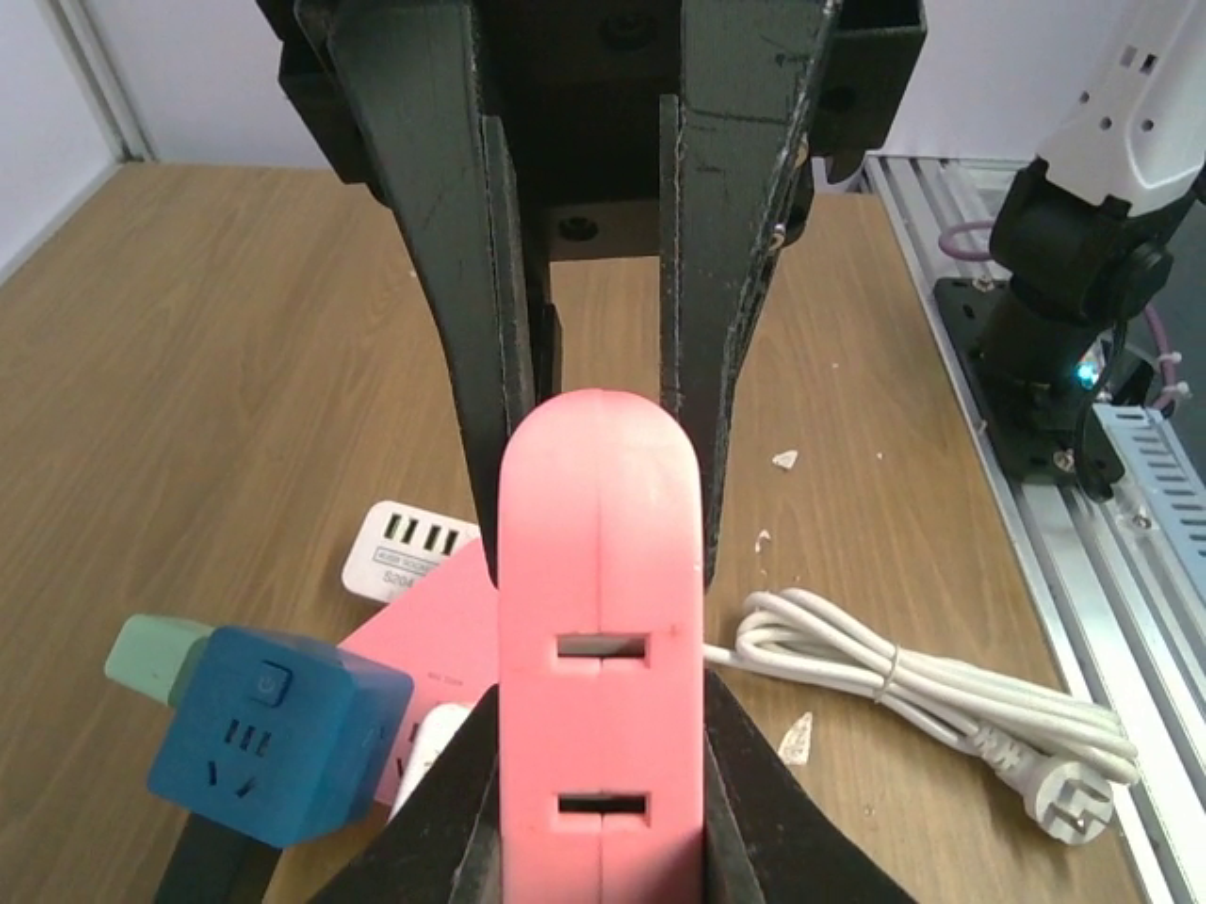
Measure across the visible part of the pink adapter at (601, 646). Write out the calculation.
Real span ≈ 1.6 cm
Edge pixels: (500, 647), (700, 646)
Span in the image = sqrt((700 - 500)^2 + (647 - 646)^2) = 200 px
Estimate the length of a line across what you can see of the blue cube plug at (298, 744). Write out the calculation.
Real span ≈ 7.7 cm
Edge pixels: (181, 700), (378, 774)
Span in the image = sqrt((378 - 181)^2 + (774 - 700)^2) = 210 px
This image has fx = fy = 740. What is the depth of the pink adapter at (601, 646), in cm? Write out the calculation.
Depth = focal length * real span / span in the image = 740 * 1.6 / 200 = 5.9 cm
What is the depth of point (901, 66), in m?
0.11
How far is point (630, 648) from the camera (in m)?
0.06
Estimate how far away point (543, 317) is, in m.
0.13
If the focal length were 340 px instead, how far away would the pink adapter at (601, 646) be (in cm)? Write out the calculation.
Depth = focal length * real span / span in the image = 340 * 1.6 / 200 = 2.7 cm
